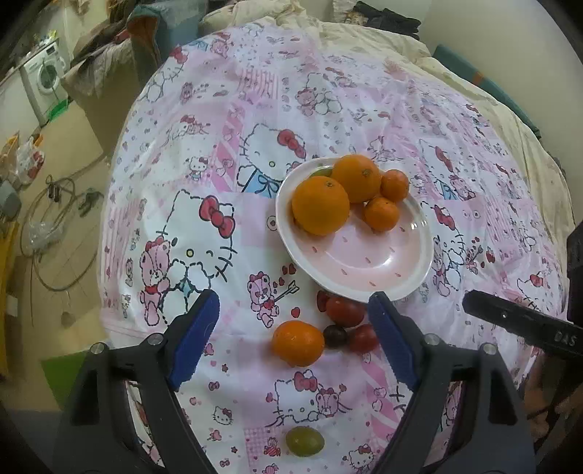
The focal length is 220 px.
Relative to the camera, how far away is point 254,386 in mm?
155

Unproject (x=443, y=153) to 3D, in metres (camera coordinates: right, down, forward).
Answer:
(0.311, -0.166, 0.364)

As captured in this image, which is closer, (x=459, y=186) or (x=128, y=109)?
(x=459, y=186)

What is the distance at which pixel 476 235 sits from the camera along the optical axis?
0.290 m

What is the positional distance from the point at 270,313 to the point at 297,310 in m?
0.027

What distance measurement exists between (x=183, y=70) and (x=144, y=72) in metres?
0.096

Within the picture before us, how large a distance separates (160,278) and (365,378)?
0.711 ft

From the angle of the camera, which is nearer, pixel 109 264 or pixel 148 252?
pixel 148 252

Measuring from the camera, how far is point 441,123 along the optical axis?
43.0 centimetres

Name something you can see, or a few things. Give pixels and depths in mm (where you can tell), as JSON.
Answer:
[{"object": "round table", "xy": [182, 182], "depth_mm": 219}, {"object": "loose mandarin", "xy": [298, 342], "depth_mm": 162}, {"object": "green grape", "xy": [305, 441]}, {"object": "rumpled bed", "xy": [364, 33]}, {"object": "dark grape", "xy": [335, 335], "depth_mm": 193}, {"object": "pink plate", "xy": [382, 263], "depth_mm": 246}]

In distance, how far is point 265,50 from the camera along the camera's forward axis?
1.370ft

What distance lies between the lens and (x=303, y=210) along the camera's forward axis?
22.1 cm

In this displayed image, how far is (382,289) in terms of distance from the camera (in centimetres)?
21.5

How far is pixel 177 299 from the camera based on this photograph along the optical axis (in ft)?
0.562

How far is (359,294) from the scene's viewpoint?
19.9 centimetres

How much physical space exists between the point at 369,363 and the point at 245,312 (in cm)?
13.3

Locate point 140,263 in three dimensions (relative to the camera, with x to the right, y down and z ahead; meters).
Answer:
(-0.148, 0.029, 0.182)

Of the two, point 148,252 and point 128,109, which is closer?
point 148,252
